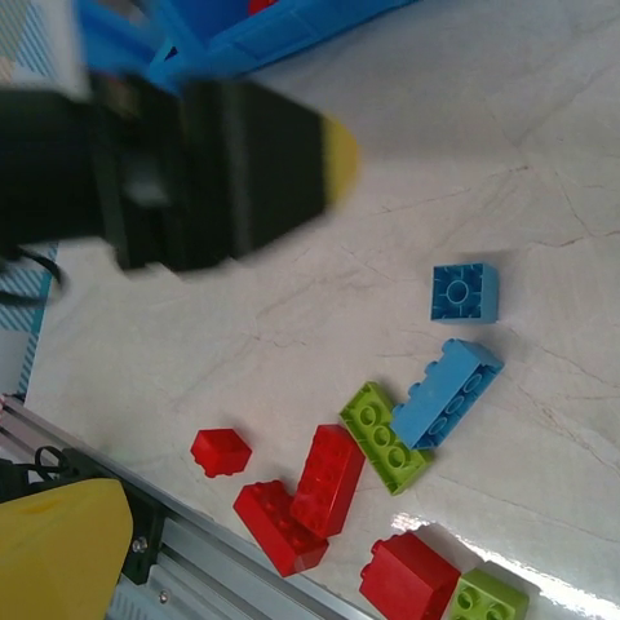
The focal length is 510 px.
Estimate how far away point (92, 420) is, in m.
0.542
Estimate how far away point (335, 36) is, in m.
0.407
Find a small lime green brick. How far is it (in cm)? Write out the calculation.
Position in the image: (482, 597)
Edge pixels: (454, 594), (525, 594)
Size in the image = 525 - 454 = 71 px
Real size ≈ 3.7 cm
Depth = focal length * real size / size in the image = 510 * 3.7 / 71 = 26.6 cm
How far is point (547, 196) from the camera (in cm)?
28.3
